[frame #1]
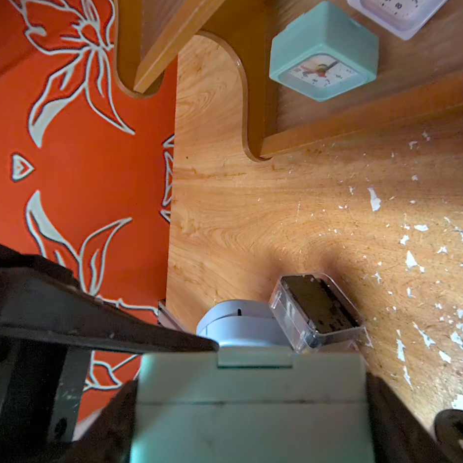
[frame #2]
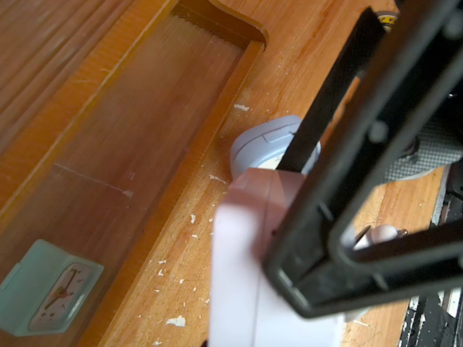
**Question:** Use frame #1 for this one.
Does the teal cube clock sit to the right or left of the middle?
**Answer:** right

